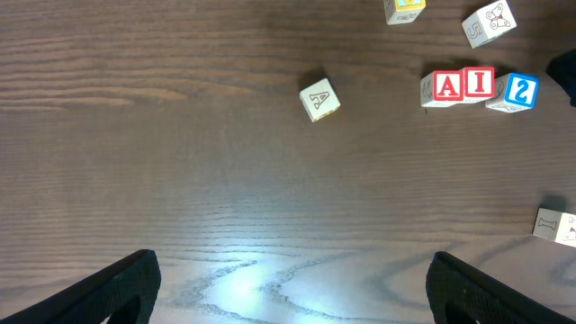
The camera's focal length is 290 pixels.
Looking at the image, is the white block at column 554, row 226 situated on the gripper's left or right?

right

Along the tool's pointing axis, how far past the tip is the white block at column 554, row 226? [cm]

16.0

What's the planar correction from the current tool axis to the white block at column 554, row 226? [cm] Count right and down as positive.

(26.2, 11.1)

